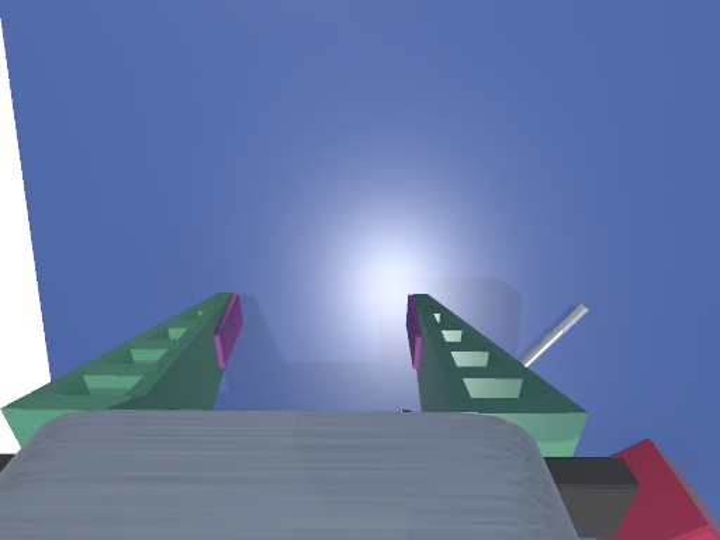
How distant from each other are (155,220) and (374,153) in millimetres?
66

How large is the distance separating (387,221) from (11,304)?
5.00 inches

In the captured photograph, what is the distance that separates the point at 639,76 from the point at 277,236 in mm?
102

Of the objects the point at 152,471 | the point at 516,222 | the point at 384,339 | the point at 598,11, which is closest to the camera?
the point at 152,471

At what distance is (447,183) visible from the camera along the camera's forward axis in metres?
0.118

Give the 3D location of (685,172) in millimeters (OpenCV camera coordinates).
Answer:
(89, -27, 116)

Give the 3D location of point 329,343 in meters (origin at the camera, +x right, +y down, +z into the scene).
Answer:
(-0.010, 0.025, 0.146)

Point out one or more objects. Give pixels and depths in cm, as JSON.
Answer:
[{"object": "cube", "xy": [663, 501], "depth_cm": 15.2}]

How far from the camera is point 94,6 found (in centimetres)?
9.7

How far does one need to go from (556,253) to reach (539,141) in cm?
3.5

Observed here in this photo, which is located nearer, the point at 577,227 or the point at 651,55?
the point at 651,55

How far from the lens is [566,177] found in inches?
4.61

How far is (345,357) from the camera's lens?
5.88 inches

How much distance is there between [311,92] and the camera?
4.18 inches

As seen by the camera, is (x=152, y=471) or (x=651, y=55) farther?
(x=651, y=55)

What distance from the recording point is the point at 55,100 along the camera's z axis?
0.352 feet

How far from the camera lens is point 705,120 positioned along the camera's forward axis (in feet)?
0.359

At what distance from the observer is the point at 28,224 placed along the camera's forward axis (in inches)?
4.99
